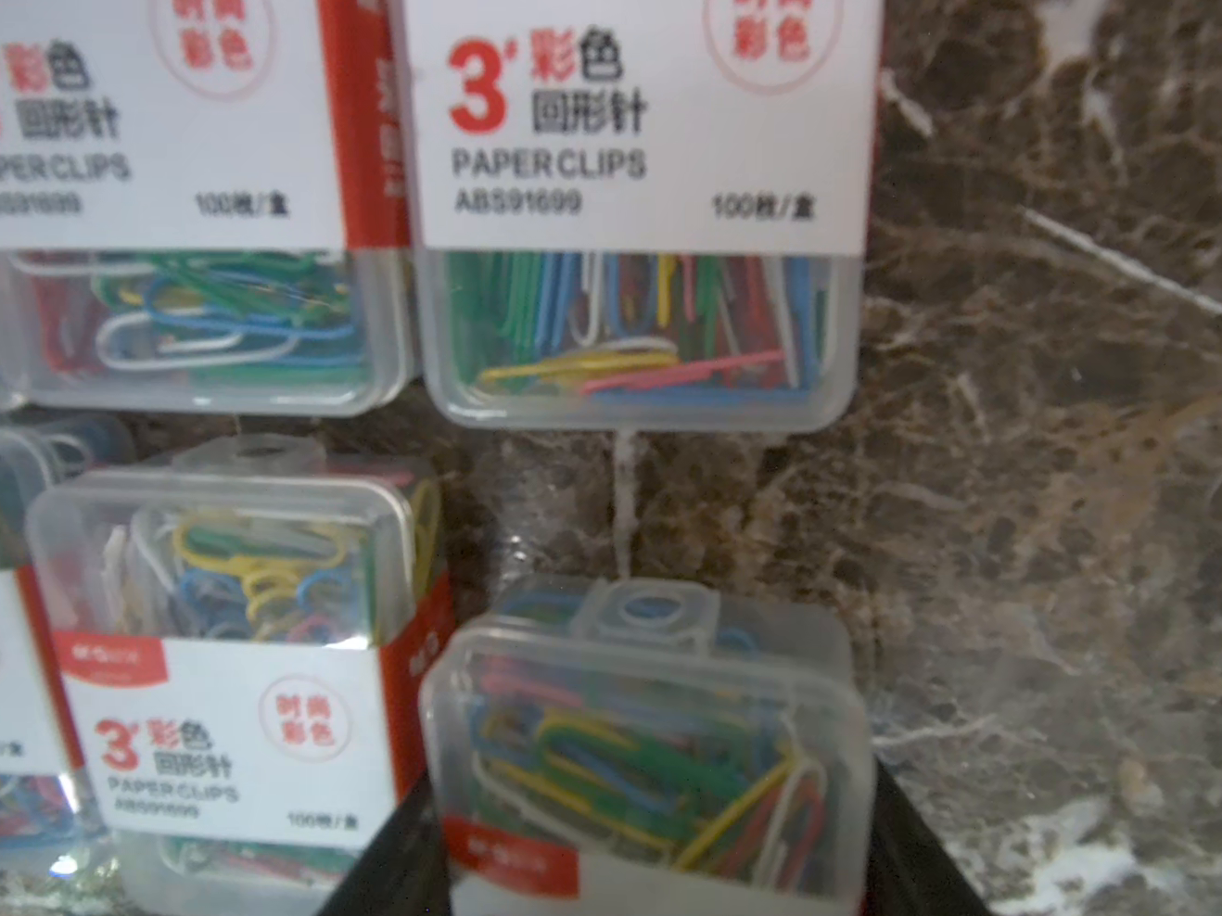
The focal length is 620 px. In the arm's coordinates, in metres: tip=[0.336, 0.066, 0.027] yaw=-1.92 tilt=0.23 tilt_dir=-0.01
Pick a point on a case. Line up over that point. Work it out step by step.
Case: at (720, 820)
Spot straight below the gripper: (656, 783)
Error right in the picture ≈ 0.009 m
Error up in the picture ≈ 0.017 m, ignoring height (the point only appears below the landing spot because of the viewpoint)
Picture right, in the arm's axes = (cos(yaw), sin(yaw)) = (cos(-1.92), sin(-1.92)) = (-0.342, -0.940)
Picture up, in the arm's axes = (-sin(yaw), cos(yaw)) = (0.940, -0.342)
Move = error right × picture right + error up × picture up = 0.009 × (-0.342, -0.940) + 0.017 × (0.940, -0.342) = (0.013, -0.014) m
New position = tip + move = (0.336, 0.066) + (0.013, -0.014) = (0.349, 0.052) m
Distance to move = √(0.013² + (-0.014)²) = 0.019 m
Lined up to begin with (within 0.02 m)? 0.019 < 0.02, so yes
